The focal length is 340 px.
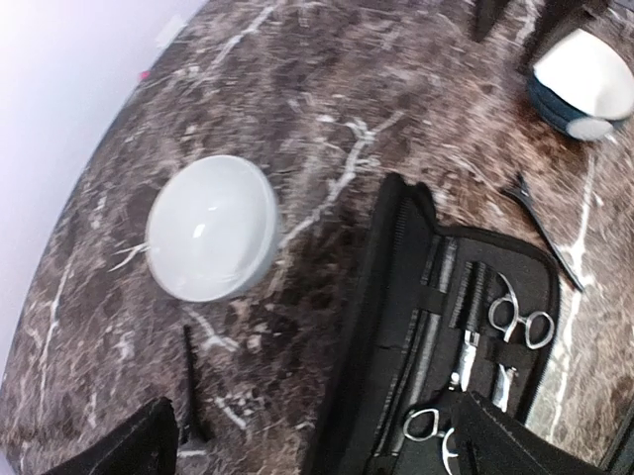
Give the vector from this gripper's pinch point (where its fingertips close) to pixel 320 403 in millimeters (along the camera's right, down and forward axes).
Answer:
(7, 80, 163)

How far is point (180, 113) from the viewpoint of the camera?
15.37 inches

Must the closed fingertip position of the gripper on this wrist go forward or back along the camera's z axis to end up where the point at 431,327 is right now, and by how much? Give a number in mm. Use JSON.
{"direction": "forward", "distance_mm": 147}

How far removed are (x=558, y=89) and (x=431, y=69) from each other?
5.51 inches

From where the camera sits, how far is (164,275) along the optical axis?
0.826 feet

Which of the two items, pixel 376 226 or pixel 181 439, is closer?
pixel 376 226

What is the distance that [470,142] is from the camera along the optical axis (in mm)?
278

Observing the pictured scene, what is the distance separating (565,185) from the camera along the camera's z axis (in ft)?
0.793

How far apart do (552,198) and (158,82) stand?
50.6 centimetres

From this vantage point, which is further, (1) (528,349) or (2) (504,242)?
(2) (504,242)

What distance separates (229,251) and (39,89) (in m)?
0.364

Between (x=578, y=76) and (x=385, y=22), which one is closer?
(x=578, y=76)

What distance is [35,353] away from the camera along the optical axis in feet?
1.208

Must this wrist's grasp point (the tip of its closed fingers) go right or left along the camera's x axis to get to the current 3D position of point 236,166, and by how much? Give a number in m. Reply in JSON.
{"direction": "left", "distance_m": 0.059}

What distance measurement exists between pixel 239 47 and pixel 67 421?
0.546 metres

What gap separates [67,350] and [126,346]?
0.119 m

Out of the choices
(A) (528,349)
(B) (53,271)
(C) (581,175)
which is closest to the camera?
(A) (528,349)

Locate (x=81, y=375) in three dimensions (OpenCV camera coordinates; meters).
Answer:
(-0.281, 0.169, 0.332)

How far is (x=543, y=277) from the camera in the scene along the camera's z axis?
22.5cm

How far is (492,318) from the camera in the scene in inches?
9.00

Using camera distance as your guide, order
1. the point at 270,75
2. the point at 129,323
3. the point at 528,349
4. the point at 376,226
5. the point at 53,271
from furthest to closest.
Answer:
the point at 53,271
the point at 270,75
the point at 129,323
the point at 528,349
the point at 376,226

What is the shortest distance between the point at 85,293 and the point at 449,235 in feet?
1.352

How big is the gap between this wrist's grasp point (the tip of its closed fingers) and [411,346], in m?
0.166

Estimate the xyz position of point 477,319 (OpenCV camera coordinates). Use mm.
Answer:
(128, 61, 231)

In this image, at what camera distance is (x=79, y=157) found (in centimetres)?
43.4

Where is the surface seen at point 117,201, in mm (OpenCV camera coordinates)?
(-242, -47, 382)

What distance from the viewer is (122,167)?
397 mm
